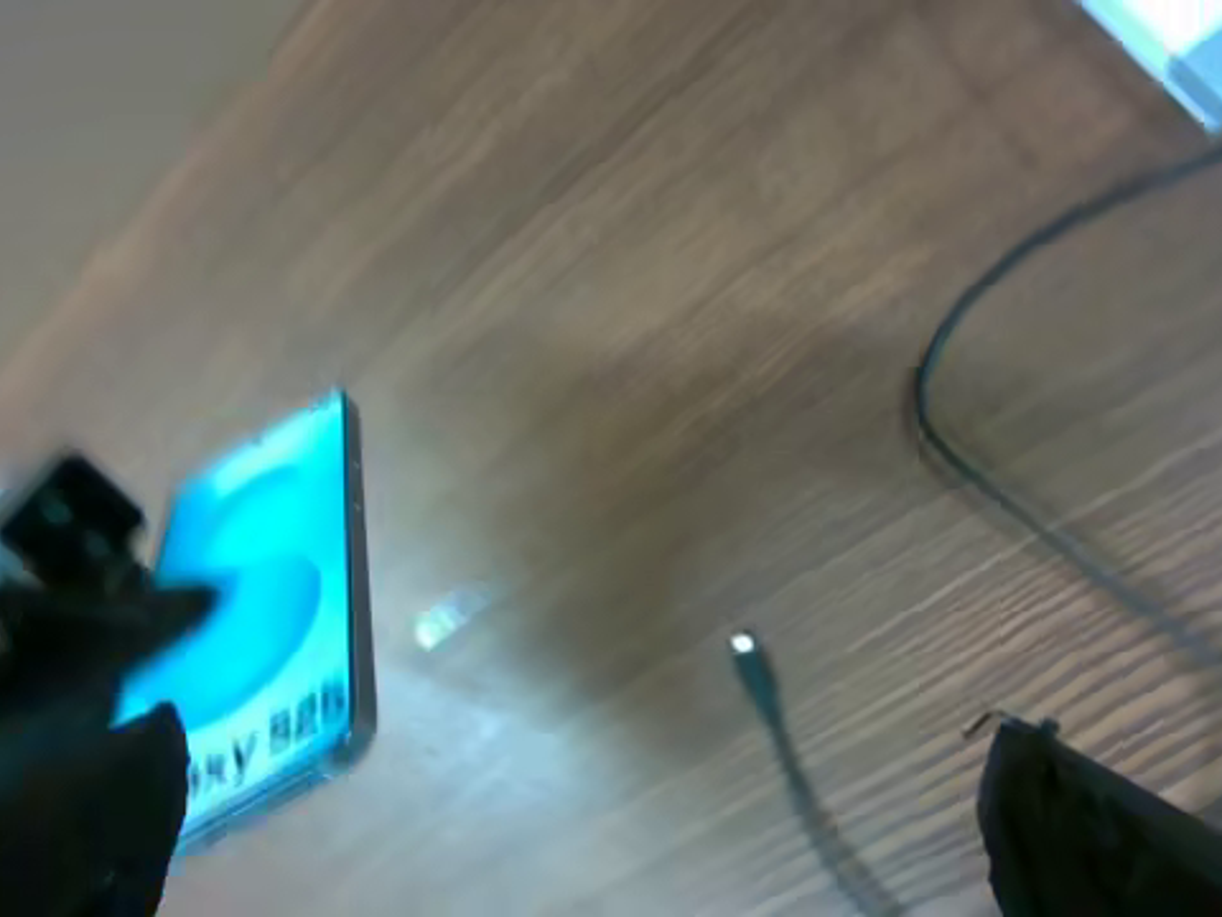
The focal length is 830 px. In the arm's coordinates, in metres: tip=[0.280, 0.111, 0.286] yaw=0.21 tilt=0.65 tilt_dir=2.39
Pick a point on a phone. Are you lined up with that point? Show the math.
Phone: at (276, 599)
Going straight down, the gripper lands at: (855, 595)
Error right in the picture ≈ -0.115 m
Error up in the picture ≈ 0.009 m
Picture right, in the arm's axes = (cos(yaw), sin(yaw)) = (cos(0.21), sin(0.21)) = (0.978, 0.208)
Picture up, in the arm's axes = (-sin(yaw), cos(yaw)) = (-0.208, 0.978)
Move = error right · picture right + error up · picture up = -0.115 · (0.978, 0.208) + 0.009 · (-0.208, 0.978) = (-0.114, -0.015) m
Target = tip + move = (0.280, 0.111) + (-0.114, -0.015) = (0.166, 0.096) m
Distance to move = √((-0.114)² + (-0.015)²) = 0.115 m
Lined up (within 0.02 m)? 0.115 ≥ 0.02, so no
